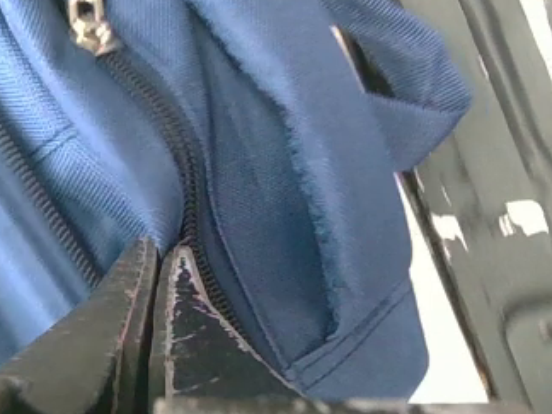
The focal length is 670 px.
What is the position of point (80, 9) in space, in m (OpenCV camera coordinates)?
(-0.048, -0.049, 0.156)

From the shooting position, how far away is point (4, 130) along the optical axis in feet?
0.49

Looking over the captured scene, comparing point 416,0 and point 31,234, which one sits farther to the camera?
point 416,0

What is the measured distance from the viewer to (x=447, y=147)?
26.6 cm

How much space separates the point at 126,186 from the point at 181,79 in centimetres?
3.3

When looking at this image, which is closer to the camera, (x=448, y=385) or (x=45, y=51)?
(x=45, y=51)

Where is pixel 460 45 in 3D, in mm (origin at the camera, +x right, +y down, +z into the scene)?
(70, -62, 257)

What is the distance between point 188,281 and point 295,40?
86mm

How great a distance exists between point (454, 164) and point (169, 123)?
144 mm

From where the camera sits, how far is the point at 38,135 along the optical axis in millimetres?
149

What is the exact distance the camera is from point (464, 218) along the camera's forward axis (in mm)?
270

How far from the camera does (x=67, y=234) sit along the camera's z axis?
5.86 inches

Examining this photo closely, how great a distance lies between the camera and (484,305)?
0.900 feet

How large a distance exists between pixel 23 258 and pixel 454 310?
0.614 feet

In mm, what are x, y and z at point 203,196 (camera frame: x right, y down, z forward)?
(-18, -3, 160)

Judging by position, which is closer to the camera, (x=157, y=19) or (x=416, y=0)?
(x=157, y=19)

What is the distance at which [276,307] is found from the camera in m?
0.17

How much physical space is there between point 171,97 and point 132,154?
2.1 centimetres

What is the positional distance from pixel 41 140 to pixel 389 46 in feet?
0.41

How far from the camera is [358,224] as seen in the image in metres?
0.18

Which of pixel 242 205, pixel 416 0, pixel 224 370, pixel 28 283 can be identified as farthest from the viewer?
pixel 416 0

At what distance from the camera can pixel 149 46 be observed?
0.527 feet

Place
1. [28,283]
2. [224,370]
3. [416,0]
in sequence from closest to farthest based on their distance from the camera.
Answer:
[224,370] → [28,283] → [416,0]
